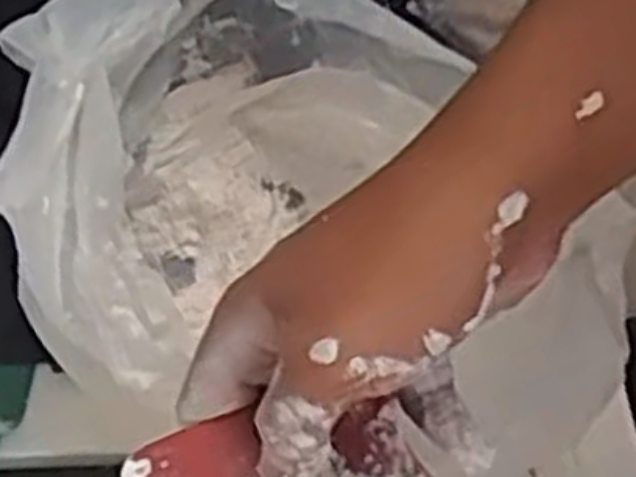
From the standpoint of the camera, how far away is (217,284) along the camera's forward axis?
541mm

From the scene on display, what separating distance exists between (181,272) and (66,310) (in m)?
0.134

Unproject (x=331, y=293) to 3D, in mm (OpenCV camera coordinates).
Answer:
(3, 16, 322)

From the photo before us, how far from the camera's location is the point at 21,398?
48.7cm

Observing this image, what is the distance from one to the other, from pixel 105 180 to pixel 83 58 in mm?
47

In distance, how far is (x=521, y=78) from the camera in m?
0.326

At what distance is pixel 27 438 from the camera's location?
489 millimetres

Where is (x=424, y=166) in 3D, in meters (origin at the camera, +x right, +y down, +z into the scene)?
(0.029, -0.020, 0.335)

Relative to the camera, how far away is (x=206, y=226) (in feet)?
1.804

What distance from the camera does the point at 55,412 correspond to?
496 millimetres

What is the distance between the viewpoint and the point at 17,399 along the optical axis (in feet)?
1.595

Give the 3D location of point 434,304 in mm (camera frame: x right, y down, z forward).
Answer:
(30, 19, 317)

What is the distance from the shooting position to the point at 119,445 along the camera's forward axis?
1.644 ft

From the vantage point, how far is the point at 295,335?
317mm
